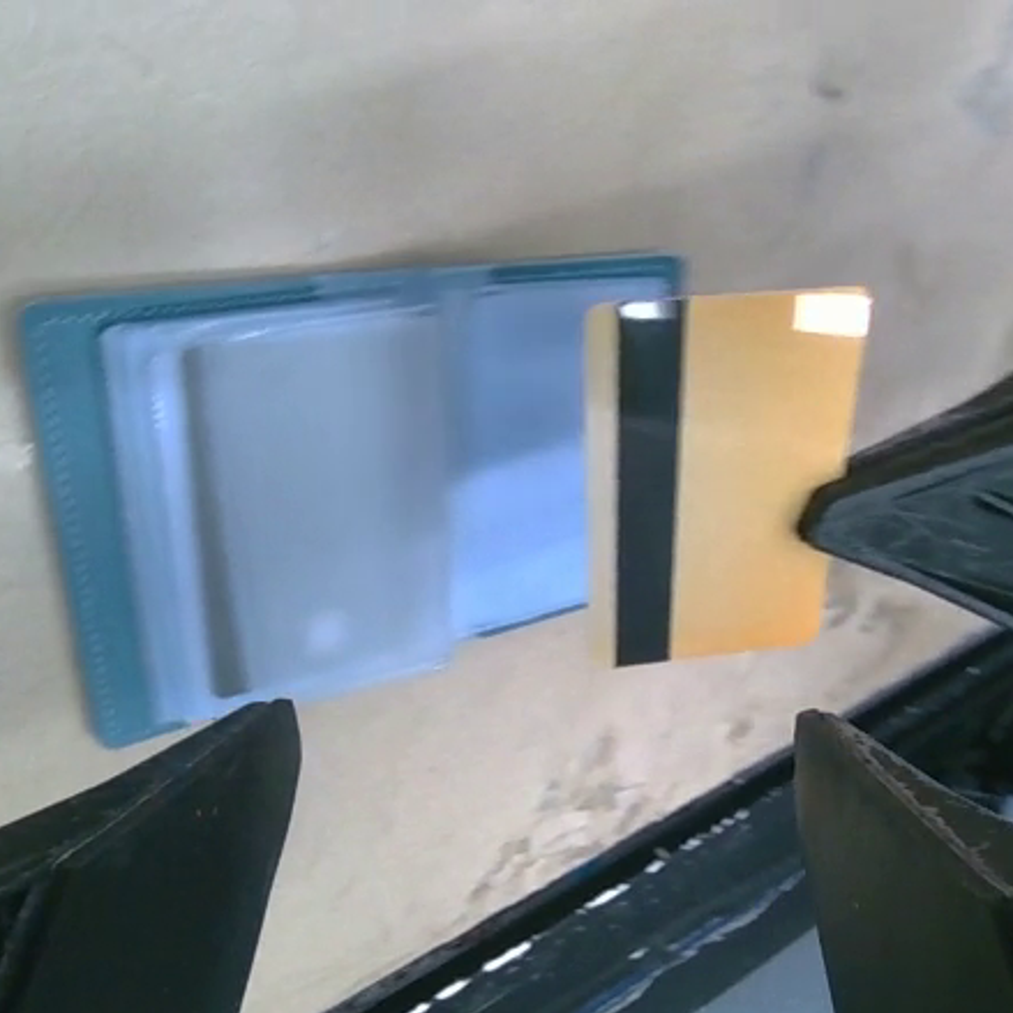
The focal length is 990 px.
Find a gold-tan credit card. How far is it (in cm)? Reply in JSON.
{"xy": [718, 370], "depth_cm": 18.7}
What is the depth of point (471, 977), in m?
0.353
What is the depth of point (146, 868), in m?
0.096
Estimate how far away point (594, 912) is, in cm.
38.1
